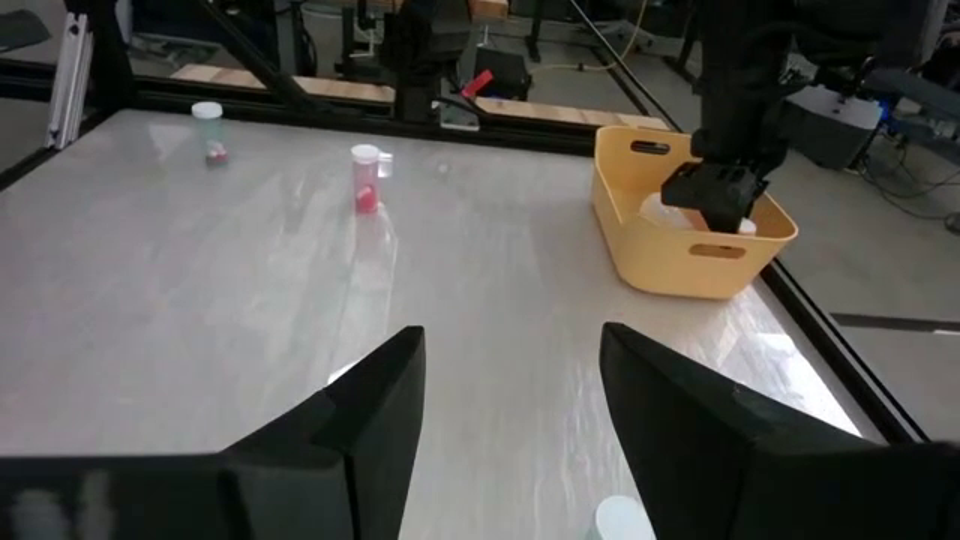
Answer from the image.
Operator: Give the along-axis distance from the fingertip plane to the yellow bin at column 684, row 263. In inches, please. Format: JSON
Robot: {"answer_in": 11.1}
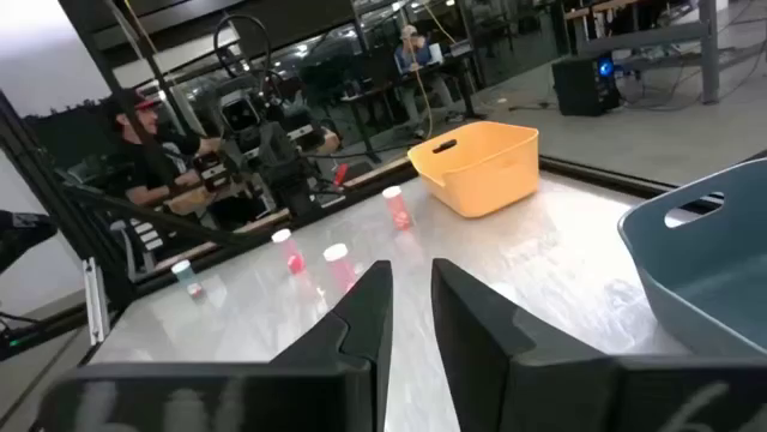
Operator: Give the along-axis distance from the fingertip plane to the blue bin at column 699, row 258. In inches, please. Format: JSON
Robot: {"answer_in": 6.5}
